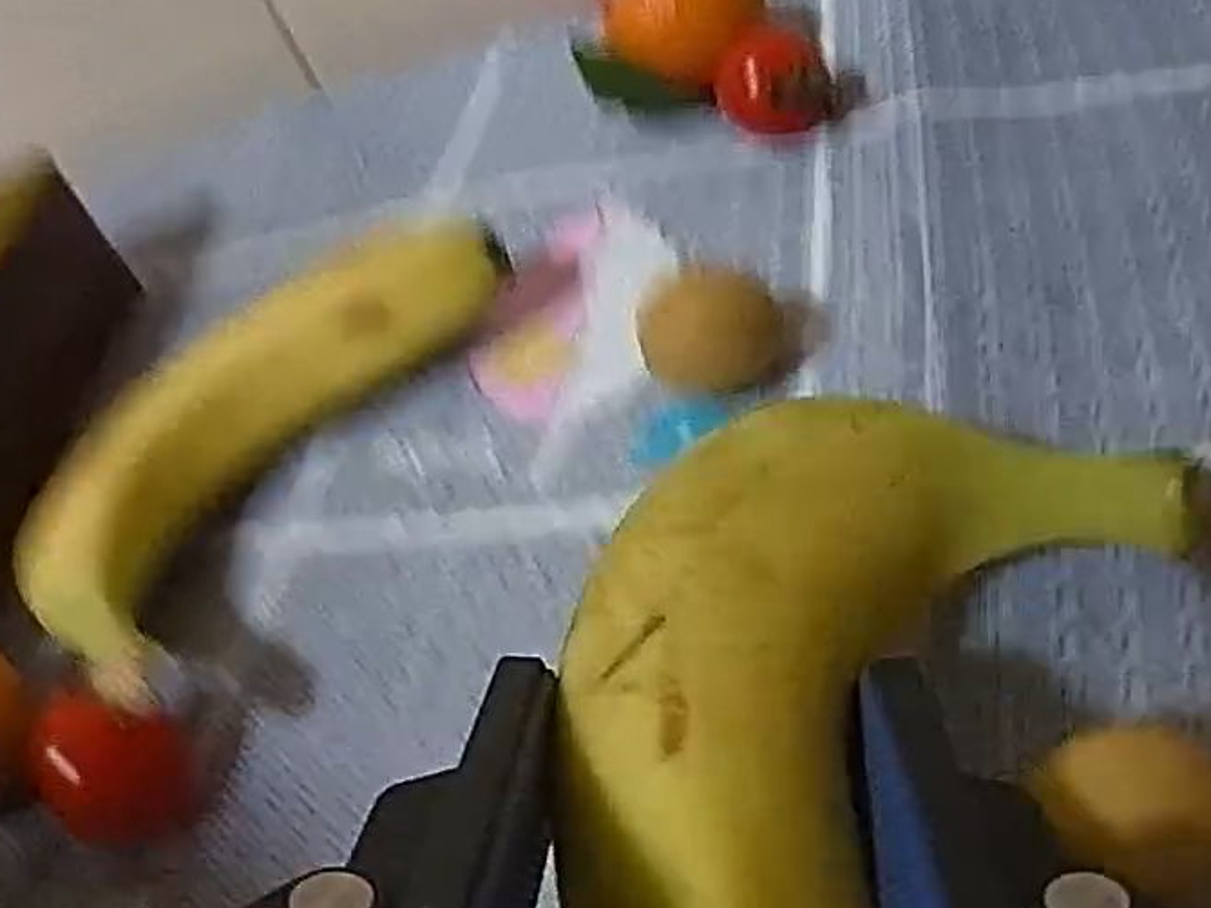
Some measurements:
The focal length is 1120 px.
Does the banana at (390,297) fail to be farther from the camera than the small tan round fruit at (1135,803)? no
Suppose a radar at the camera lens pinged once. Would the echo off the small tan round fruit at (1135,803) arrive before the echo off the banana at (390,297)? yes
Sweeping your eyes across from the left edge, would the banana at (390,297) be seen after or before the midpoint? before
Suppose a toss meant for the small red fruit at (773,76) hit the banana at (390,297) instead. Did it go wide to the right or left of the target, as seen by the camera? left
Pushing a blind up over this picture from the bottom, which disappears first: the small red fruit at (773,76) or the banana at (390,297)? the banana
